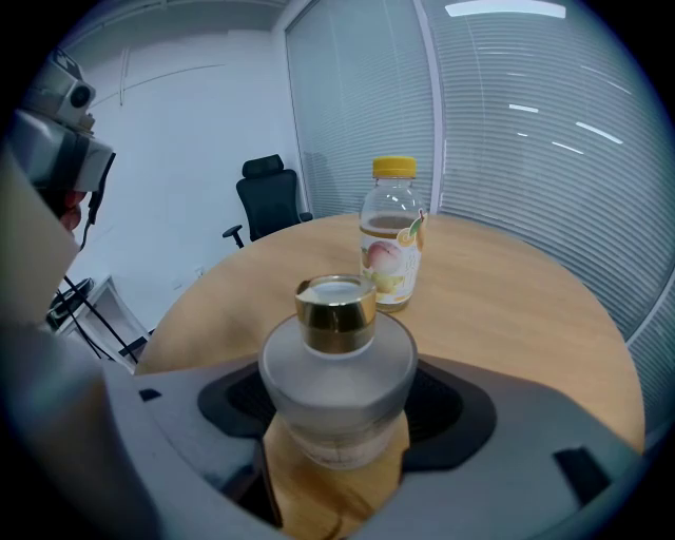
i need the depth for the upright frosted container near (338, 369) 2.0in
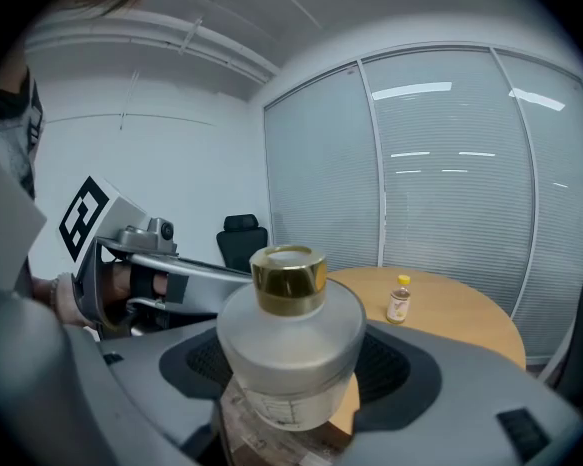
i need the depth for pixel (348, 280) 31.7in
